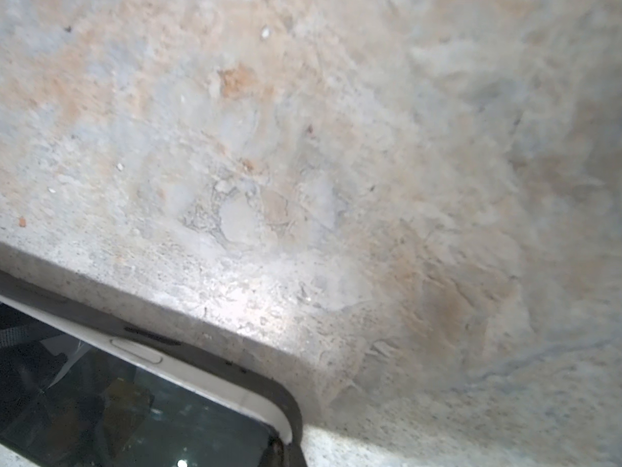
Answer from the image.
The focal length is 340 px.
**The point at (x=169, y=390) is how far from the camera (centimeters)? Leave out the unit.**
10

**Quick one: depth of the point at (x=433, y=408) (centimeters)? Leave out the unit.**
9

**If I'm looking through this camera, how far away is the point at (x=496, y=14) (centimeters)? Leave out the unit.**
7

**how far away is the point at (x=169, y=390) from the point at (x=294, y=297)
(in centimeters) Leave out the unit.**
5

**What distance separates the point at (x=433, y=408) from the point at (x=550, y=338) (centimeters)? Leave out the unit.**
3

